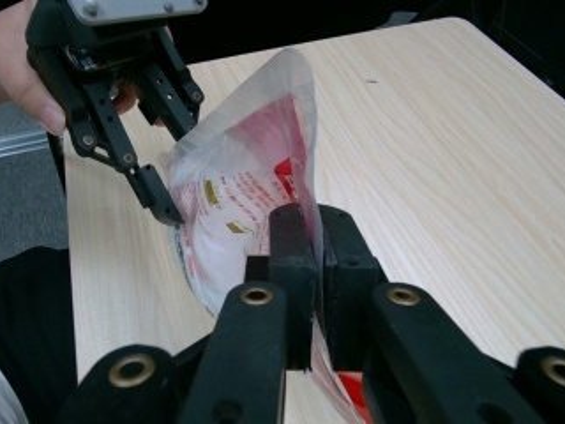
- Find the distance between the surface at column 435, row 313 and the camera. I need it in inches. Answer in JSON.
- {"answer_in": 2.6}
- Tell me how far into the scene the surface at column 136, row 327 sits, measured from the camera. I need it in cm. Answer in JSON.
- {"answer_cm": 30.4}
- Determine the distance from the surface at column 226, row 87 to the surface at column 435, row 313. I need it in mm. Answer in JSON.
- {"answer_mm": 461}
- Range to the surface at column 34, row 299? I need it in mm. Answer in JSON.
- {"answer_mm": 384}
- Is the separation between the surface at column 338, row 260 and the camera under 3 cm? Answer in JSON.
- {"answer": false}
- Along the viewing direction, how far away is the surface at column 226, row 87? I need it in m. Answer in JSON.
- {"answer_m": 0.482}
